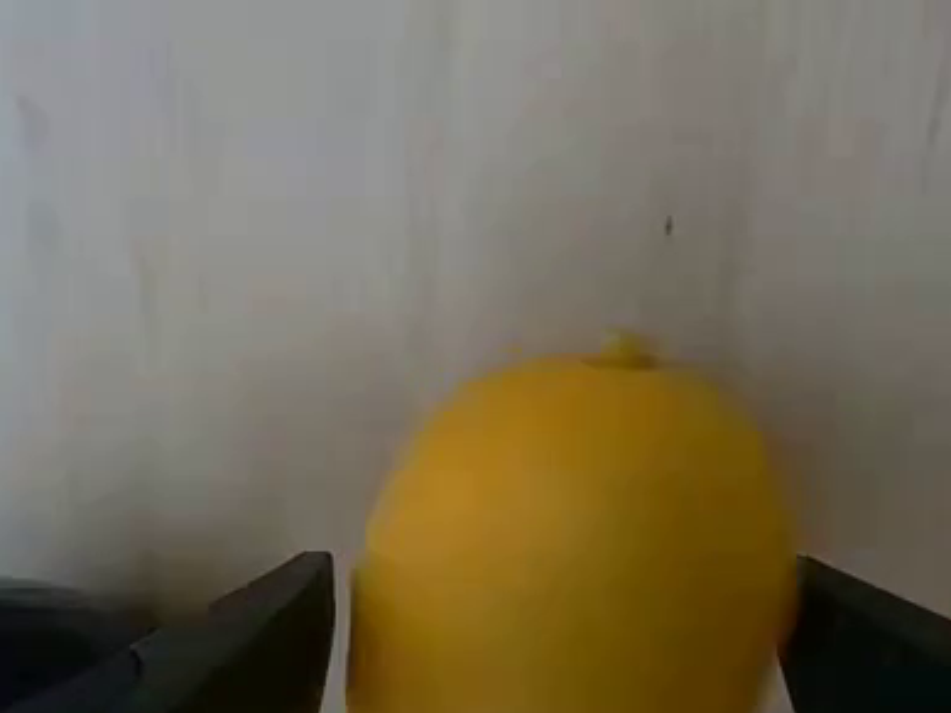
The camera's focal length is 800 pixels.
(1) Please estimate the fingertips' distance from the yellow lemon at pixel (569, 616). A rough figure will do. Tell me briefly.
Solution: From the fingertips, the distance to the yellow lemon at pixel (569, 616) comes to 24 millimeters.
